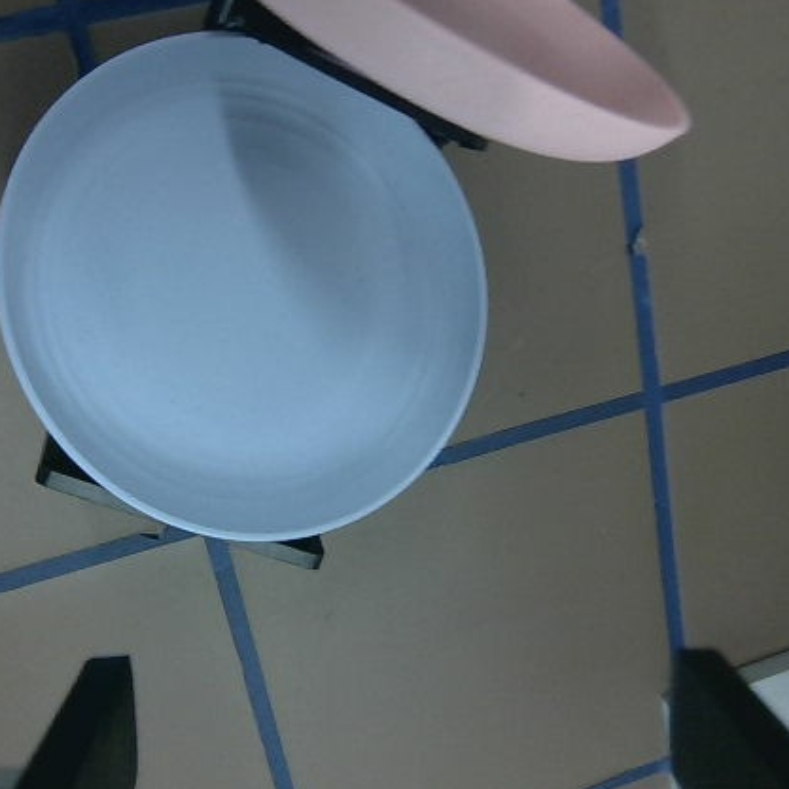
The gap between the jaw tips and the blue plate seen at column 241, row 311 is about 23.6 cm.
